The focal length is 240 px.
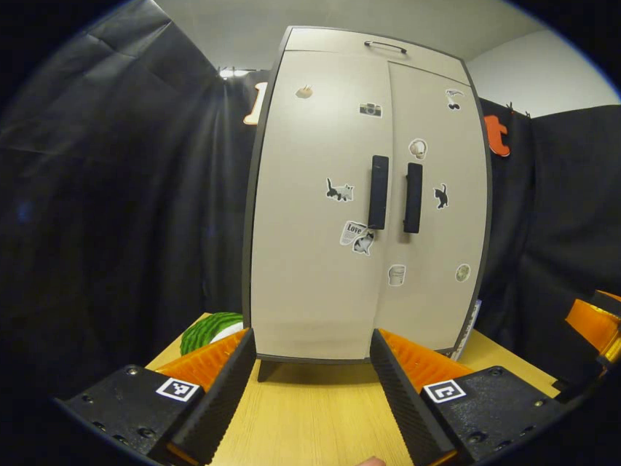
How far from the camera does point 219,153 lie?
0.892 metres

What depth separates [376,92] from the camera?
317 mm

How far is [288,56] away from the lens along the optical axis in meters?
0.311

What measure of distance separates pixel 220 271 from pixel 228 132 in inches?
27.36

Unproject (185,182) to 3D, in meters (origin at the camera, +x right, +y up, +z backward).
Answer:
(-0.462, 0.211, -0.751)

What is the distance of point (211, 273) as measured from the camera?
0.906 meters

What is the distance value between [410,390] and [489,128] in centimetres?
107.8

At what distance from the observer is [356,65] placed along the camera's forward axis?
1.019ft

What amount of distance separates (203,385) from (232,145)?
105.1 centimetres

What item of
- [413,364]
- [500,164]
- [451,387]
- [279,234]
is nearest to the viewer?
[451,387]

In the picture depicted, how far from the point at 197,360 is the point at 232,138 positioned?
1041mm

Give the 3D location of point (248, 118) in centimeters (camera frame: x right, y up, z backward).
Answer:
(-29.4, 61.4, -94.8)

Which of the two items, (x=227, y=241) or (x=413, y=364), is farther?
(x=227, y=241)

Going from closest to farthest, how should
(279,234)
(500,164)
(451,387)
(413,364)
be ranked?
(451,387) < (413,364) < (279,234) < (500,164)

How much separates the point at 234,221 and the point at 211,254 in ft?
0.652

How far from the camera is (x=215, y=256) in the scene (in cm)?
92.3

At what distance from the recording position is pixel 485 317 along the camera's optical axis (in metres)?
0.752

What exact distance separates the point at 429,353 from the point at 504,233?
99.2 centimetres

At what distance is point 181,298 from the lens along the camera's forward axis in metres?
0.764

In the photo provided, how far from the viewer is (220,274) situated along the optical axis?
949 mm

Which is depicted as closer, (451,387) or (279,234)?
(451,387)

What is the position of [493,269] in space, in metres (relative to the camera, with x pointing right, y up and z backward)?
(0.780, -0.180, -0.758)
